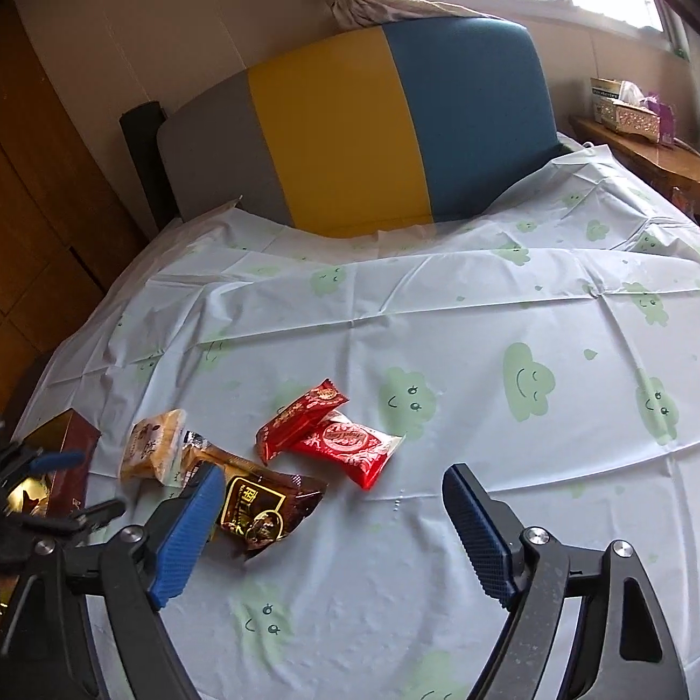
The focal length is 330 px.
<question>Along the viewing direction, how far away is the rounded red pouch?</question>
<answer>219mm.</answer>
<question>How wide is the slimmer red bar, for grasping purposes?</question>
<answer>26mm.</answer>
<question>Length of the slimmer red bar?</question>
<answer>77mm.</answer>
<question>Estimate the camera's range to the slimmer red bar.</question>
<answer>240mm.</answer>
<question>dist the rounded red pouch at (355, 445) to the slimmer red bar at (301, 418)?</question>
<answer>46mm.</answer>
